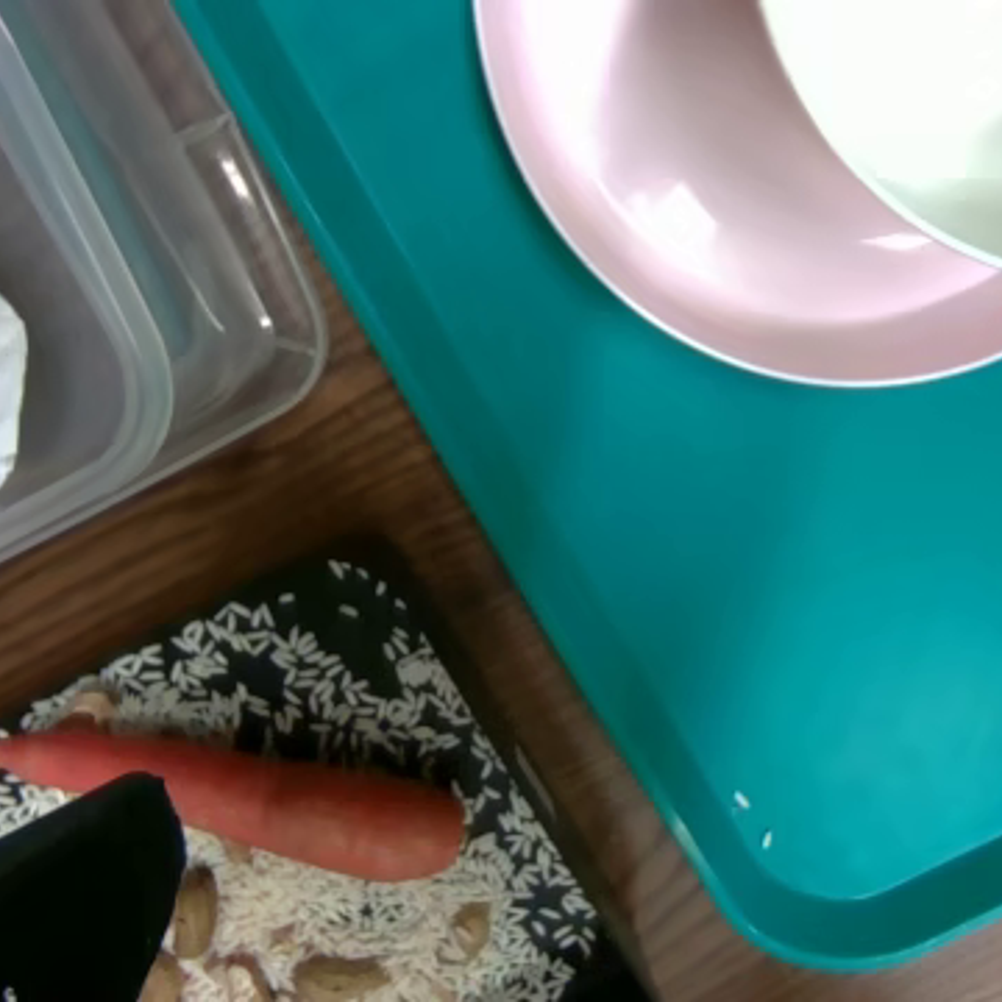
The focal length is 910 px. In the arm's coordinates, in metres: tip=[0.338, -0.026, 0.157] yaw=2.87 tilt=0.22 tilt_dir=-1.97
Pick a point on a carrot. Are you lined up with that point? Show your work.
Carrot: at (371, 825)
Spot straight below the gripper: (593, 488)
Error right in the image ≈ -0.060 m
Error up in the image ≈ -0.089 m
Image right, in the arm's axes = (cos(yaw), sin(yaw)) = (cos(2.87), sin(2.87)) = (-0.963, 0.268)
Image up, in the arm's axes = (-sin(yaw), cos(yaw)) = (-0.268, -0.963)
Move = error right × image right + error up × image up = -0.060 × (-0.963, 0.268) + (-0.089) × (-0.268, -0.963) = (0.082, 0.070) m
Target = tip + move = (0.338, -0.026) + (0.082, 0.070) = (0.420, 0.044) m
Distance to move = √(0.082² + 0.070²) = 0.108 m
Lined up (within 0.02 m)? 0.108 ≥ 0.02, so no
